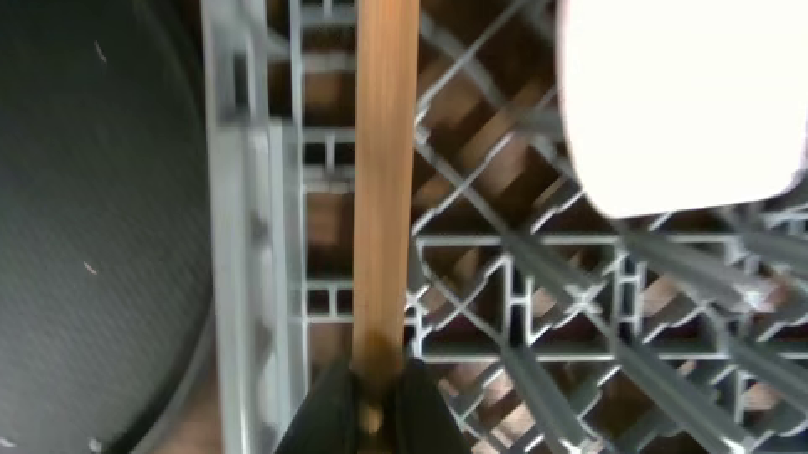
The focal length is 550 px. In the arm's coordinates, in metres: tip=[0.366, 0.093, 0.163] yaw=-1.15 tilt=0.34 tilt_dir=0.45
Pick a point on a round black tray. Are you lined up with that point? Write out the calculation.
Round black tray: pixel (20, 136)
Going straight down, the gripper lands at: (362, 385)
Error right in the picture ~ -0.168 m
Error up in the picture ~ 0.043 m
Picture right, in the arm's axes = (cos(yaw), sin(yaw)) = (cos(-1.15), sin(-1.15)) = (0.408, -0.913)
Picture up, in the arm's axes = (-sin(yaw), cos(yaw)) = (0.913, 0.408)
Move = error right * picture right + error up * picture up = -0.168 * (0.408, -0.913) + 0.043 * (0.913, 0.408) = (-0.029, 0.171) m
New position = tip + move = (0.366, 0.093) + (-0.029, 0.171) = (0.337, 0.264) m
Length of the move = sqrt((-0.029)**2 + 0.171**2) = 0.173 m
Lined up (within 0.02 m)? 0.173 >= 0.02, so no
